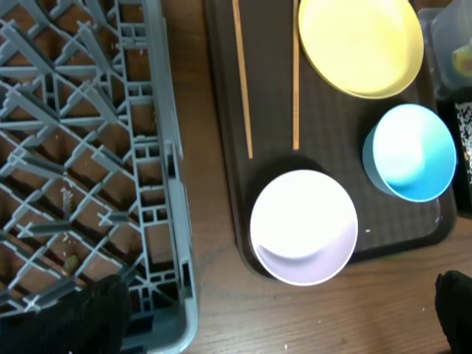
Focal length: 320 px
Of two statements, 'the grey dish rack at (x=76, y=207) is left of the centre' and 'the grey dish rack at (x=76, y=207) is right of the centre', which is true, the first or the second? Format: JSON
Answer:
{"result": "the first"}
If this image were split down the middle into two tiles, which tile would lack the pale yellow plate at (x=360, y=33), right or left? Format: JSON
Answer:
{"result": "left"}
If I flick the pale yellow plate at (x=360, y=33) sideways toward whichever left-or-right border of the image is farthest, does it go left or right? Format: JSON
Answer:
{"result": "left"}
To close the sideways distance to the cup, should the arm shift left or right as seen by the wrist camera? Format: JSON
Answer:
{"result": "right"}
